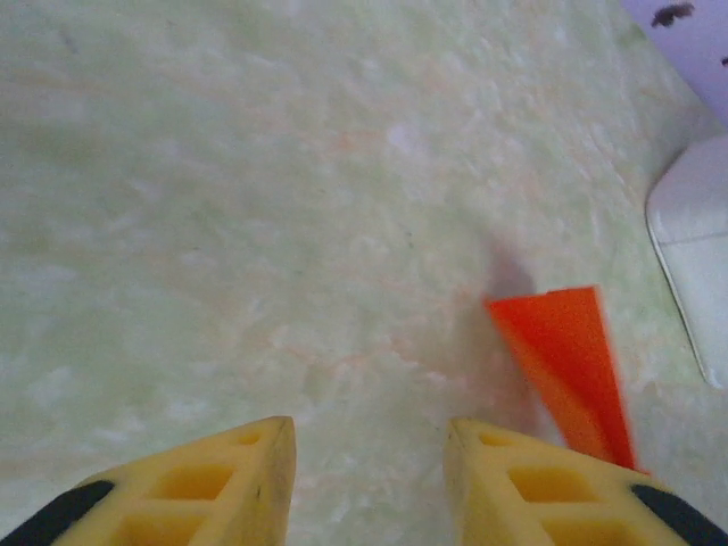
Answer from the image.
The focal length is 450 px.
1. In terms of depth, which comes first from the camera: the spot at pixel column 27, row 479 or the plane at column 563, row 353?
The spot at pixel column 27, row 479.
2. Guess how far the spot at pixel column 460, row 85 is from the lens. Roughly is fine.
32 cm.
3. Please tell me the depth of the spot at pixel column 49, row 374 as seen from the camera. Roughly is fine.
16 cm.
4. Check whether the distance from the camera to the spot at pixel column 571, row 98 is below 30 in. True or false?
True.
